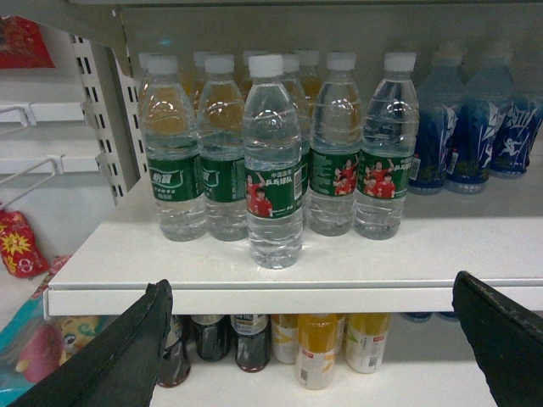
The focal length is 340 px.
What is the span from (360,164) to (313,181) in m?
0.061

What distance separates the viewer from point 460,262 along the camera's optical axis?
399 millimetres

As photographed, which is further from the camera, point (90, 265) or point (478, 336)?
point (90, 265)

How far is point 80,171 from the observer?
2.085ft

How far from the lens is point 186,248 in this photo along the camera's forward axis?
0.431 meters

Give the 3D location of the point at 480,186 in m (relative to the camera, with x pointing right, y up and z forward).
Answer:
(0.332, 0.041, 0.550)

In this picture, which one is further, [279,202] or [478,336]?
[279,202]

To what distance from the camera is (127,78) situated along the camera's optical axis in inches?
23.01

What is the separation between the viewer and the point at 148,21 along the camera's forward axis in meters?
0.538

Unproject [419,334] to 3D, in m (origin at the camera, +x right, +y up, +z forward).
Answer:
(0.280, -0.244, 0.664)

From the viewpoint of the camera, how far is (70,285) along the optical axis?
373mm

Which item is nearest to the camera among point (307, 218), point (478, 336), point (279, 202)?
point (478, 336)

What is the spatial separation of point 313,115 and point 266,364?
444 millimetres

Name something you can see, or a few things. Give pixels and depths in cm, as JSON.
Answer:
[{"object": "white shelf", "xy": [169, 264], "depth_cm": 40.2}]

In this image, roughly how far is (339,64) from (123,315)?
354mm

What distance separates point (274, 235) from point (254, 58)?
0.176 meters

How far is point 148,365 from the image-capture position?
0.085 m

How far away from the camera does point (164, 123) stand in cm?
37.3
